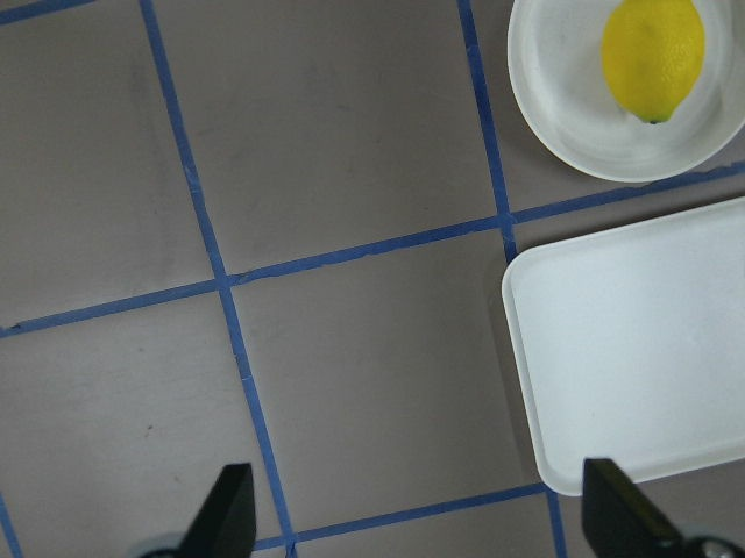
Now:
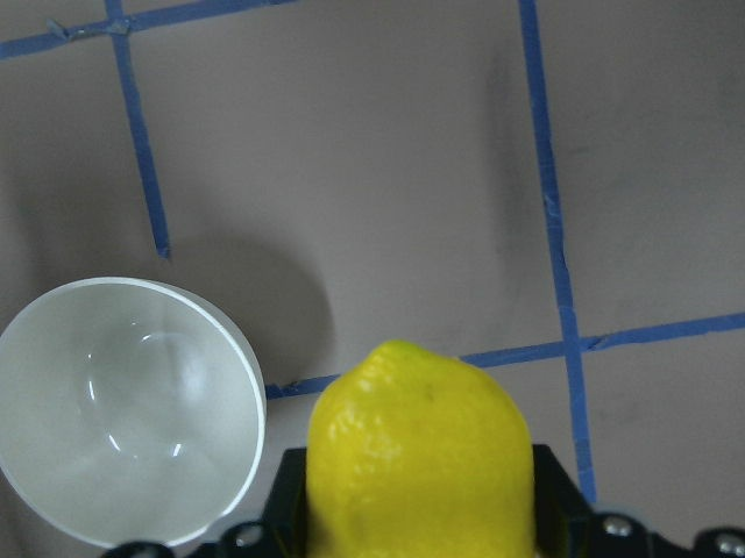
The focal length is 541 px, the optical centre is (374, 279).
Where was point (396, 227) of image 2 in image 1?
[76, 198]
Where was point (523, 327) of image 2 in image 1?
[183, 269]
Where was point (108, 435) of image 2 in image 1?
out of view
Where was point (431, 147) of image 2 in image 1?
[94, 135]
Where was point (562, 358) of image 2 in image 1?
[216, 292]
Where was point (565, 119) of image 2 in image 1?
[191, 108]
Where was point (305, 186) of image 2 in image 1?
[4, 171]
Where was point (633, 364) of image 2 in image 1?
[271, 293]
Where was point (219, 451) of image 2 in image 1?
out of view
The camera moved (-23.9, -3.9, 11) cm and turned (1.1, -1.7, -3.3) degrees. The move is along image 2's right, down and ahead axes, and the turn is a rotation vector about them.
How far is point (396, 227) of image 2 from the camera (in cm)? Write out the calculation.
In image 1: (76, 198)
Lens distortion: small
Corrected for the turn = (76, 198) rotated by (-1.1, 1.7, 3.3) degrees = (102, 194)
Shift in x = 102 − 396 = -294 px
Pixels from centre = 102 − 374 = -272 px
Depth = (focal length × move right − pixels from centre × move ahead) ÷ shift = (541 × (-23.9) − (-272) × 11) ÷ (-294) = (-12929.9 − (-2992)) ÷ (-294) = -9937.9 ÷ (-294) = 33.8 cm
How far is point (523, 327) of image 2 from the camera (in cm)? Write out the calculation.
In image 1: (183, 269)
Lens distortion: small
Corrected for the turn = (183, 269) rotated by (-1.1, 1.7, 3.3) degrees = (202, 269)
Shift in x = 202 − 523 = -321 px
Pixels from centre = 202 − 374 = -172 px
Depth = (focal length × move right − pixels from centre × move ahead) ÷ shift = (541 × (-23.9) − (-172) × 11) ÷ (-321) = (-12929.9 − (-1892)) ÷ (-321) = -11037.9 ÷ (-321) = 34.4 cm
